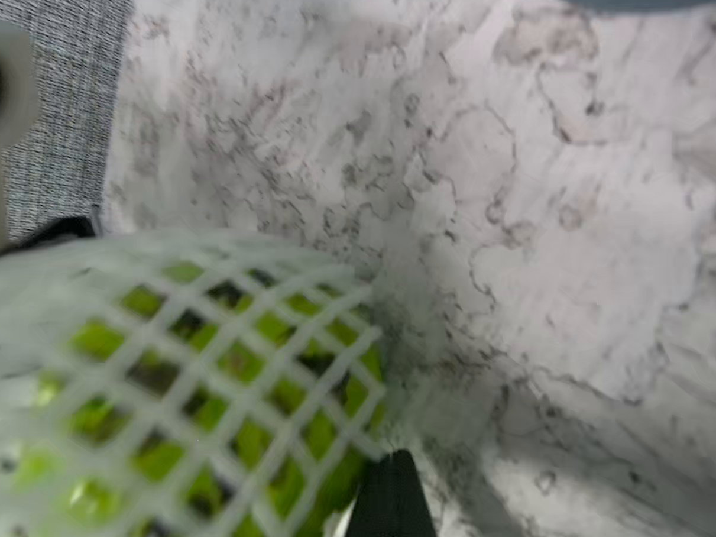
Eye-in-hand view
1. Need depth of point [479, 197] from the camera.
A) 5.1 centimetres
B) 9.8 centimetres
B)
2. At what distance from the camera does point [219, 400] appear?
A) 13.5 centimetres
B) 7.8 centimetres
B)
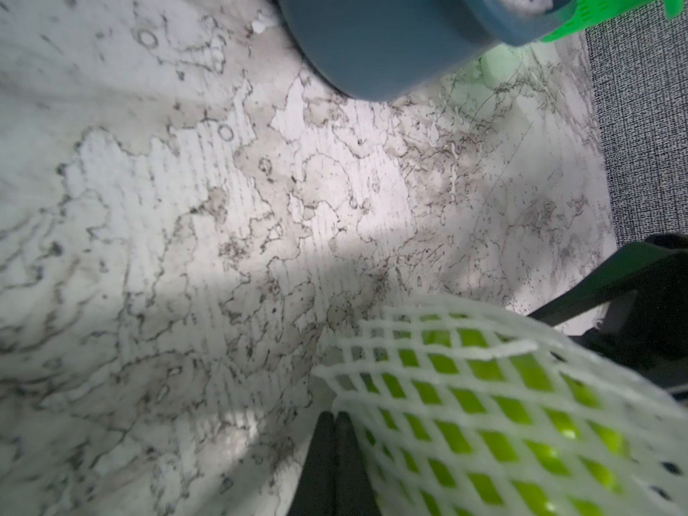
3. Need depth of point [406, 144] from the camera.
A) 9.7 centimetres
B) 6.0 centimetres
C) 15.6 centimetres
C)
4. At what distance from the camera does point [189, 168] appear?
A) 56.6 centimetres
B) 30.0 centimetres
C) 15.9 centimetres
D) 8.4 centimetres
D)
